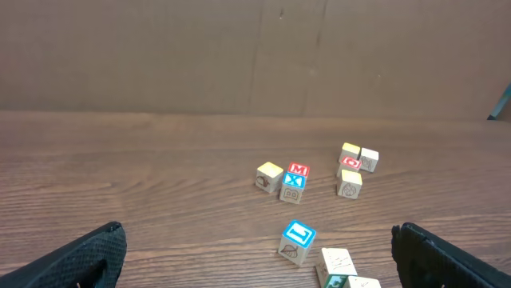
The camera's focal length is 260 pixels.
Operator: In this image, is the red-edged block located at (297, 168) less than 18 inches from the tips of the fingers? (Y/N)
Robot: Y.
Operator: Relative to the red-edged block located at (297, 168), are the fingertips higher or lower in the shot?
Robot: Lower.
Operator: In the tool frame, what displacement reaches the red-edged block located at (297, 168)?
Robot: Right: 2.5 inches, down: 5.4 inches, forward: 10.7 inches.
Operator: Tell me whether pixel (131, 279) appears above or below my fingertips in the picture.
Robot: Below.
